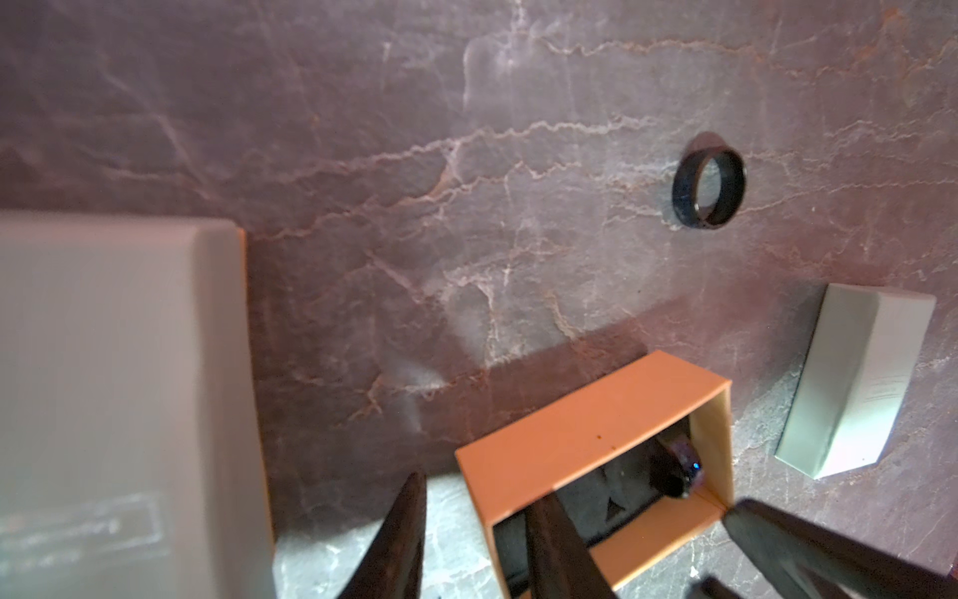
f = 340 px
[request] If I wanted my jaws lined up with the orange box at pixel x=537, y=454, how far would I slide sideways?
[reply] right: 0.016 meters
